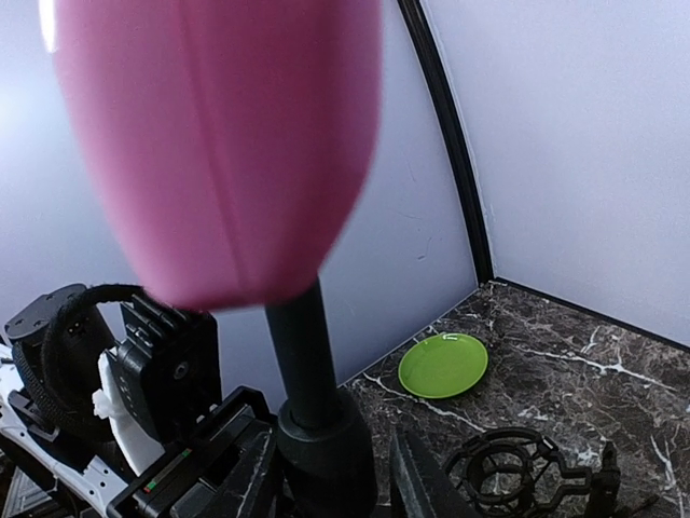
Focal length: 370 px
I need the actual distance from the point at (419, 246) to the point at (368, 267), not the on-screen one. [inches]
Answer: Around 4.8 inches.
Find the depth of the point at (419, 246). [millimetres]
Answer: The camera is 719 millimetres from the point at (419, 246).
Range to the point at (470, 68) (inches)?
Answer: The depth is 22.4 inches.
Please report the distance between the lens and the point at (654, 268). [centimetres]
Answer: The depth is 41.6 centimetres.
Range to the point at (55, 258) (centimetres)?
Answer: It's about 43.6 centimetres away.
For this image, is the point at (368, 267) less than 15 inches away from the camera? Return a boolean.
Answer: false
